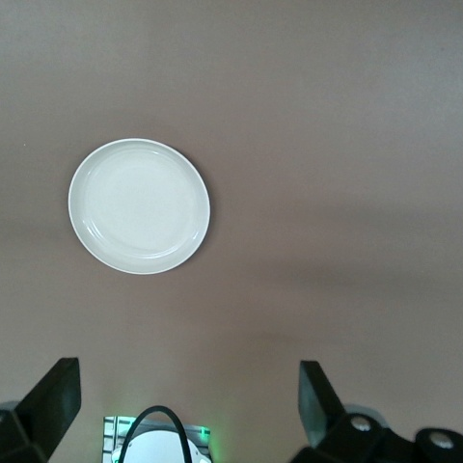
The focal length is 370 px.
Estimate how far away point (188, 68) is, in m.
0.487
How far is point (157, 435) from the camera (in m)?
0.669
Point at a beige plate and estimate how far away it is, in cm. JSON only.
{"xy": [139, 206], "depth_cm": 54.7}
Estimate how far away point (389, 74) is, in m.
0.488
